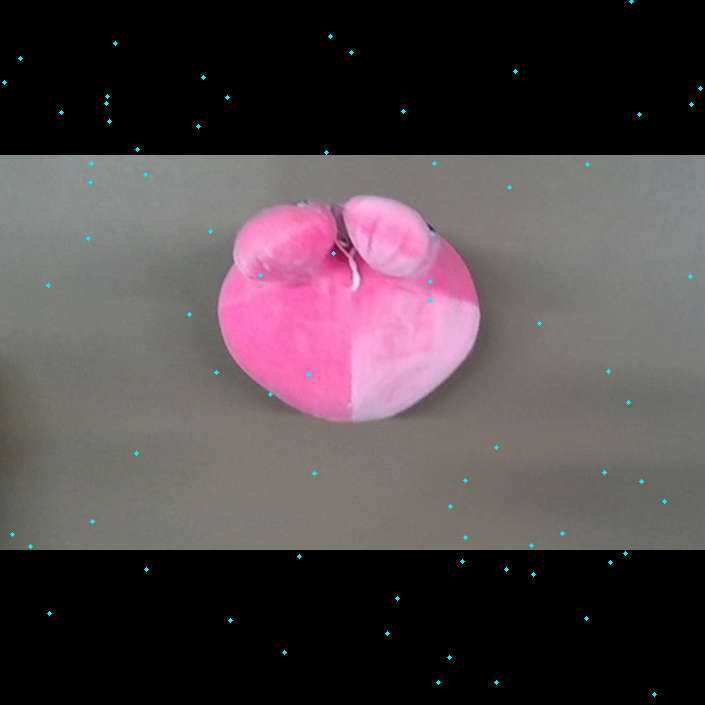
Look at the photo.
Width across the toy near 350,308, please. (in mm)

180 mm

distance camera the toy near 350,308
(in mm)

371 mm

